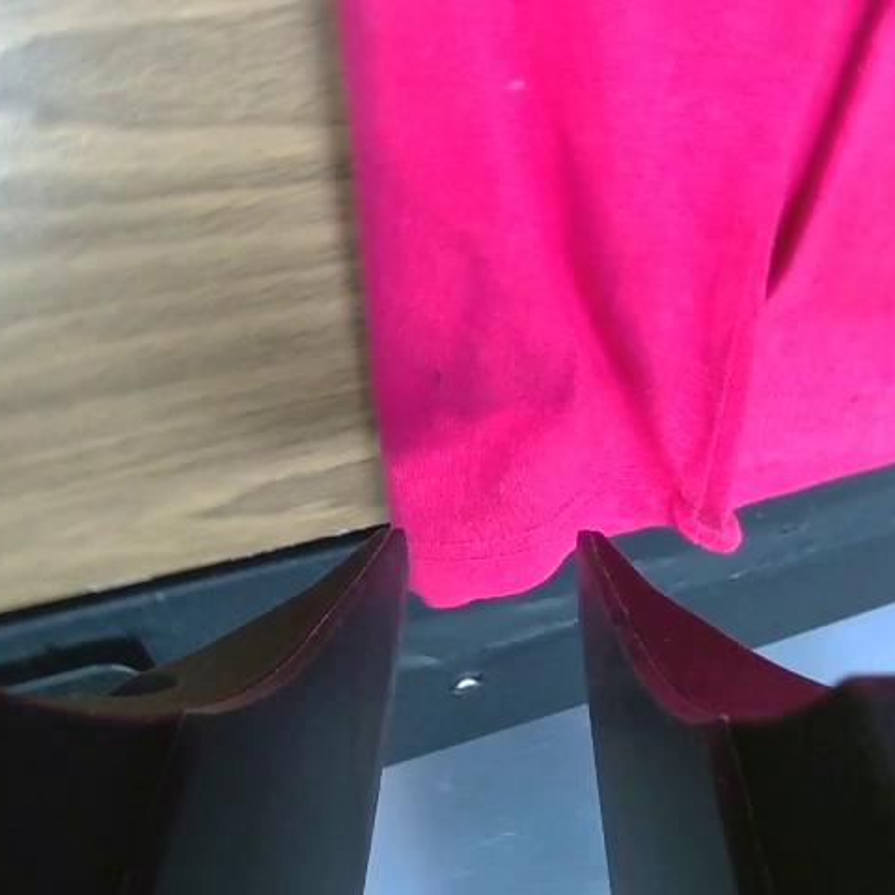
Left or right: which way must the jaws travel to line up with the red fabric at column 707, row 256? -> Right, no doubt.
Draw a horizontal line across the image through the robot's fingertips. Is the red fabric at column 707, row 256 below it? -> No.
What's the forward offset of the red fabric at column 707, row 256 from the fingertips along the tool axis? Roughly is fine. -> Roughly 5 cm ahead of the tips.
